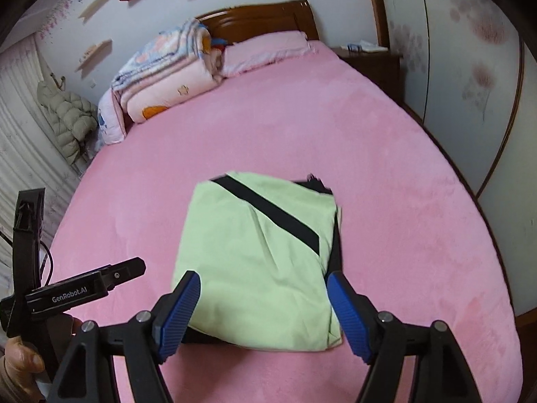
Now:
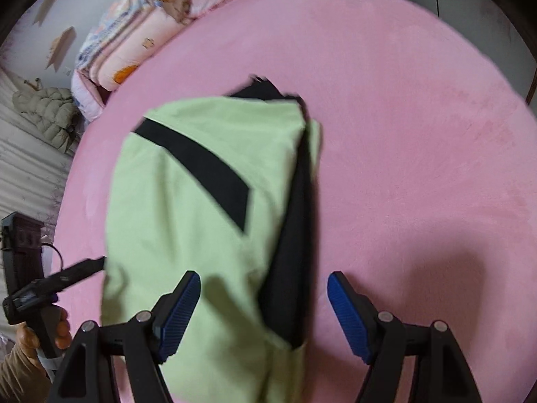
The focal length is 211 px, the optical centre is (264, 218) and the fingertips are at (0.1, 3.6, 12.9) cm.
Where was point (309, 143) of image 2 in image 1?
[337, 218]
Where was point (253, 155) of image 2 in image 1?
[315, 222]
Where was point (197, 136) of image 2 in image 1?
[277, 203]
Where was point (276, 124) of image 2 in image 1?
[323, 206]
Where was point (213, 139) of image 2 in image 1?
[288, 207]
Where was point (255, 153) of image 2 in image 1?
[316, 221]
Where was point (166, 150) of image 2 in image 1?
[252, 205]
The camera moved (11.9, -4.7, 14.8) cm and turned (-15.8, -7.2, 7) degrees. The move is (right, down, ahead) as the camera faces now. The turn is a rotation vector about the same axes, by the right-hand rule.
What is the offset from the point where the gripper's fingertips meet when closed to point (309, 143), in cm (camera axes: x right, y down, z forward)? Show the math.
Same point in image 1: (337, 218)
Lens distortion: small
Corrected for the turn = (337, 218) rotated by (15.8, 7.2, -7) degrees = (368, 145)
Disparity in x = 368 - 309 = 59 px
Pixels from centre = 368 - 264 = 104 px
Depth = (focal length * move right - pixels from centre * move ahead) / disparity = (211 * 11.9 - 104 * 14.8) / 59 = (2510.9 - 1539.2) / 59 = 971.7 / 59 = 16.5 cm
Right of the camera: about 3.7 cm
Down from the camera: about -6.2 cm
Offset = (right, down, depth) - fingertips = (3.7, -6.2, 16.5) - (0.1, 3.6, 12.9) = (3.6, -9.8, 3.6) cm
Between the fingers? no
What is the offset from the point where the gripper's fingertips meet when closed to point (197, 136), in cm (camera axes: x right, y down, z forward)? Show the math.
Same point in image 1: (277, 203)
Lens distortion: small
Corrected for the turn = (277, 203) rotated by (15.8, 7.2, -7) degrees = (300, 138)
Disparity in x = 300 - 197 = 103 px
Pixels from centre = 300 - 264 = 36 px
Depth = (focal length * move right - pixels from centre * move ahead) / disparity = (211 * 11.9 - 36 * 14.8) / 103 = (2510.9 - 532.8) / 103 = 1978.1 / 103 = 19.2 cm
Right of the camera: about -6.8 cm
Down from the camera: about -8.3 cm
Offset = (right, down, depth) - fingertips = (-6.8, -8.3, 19.2) - (0.1, 3.6, 12.9) = (-6.9, -11.9, 6.3) cm
Between the fingers? no
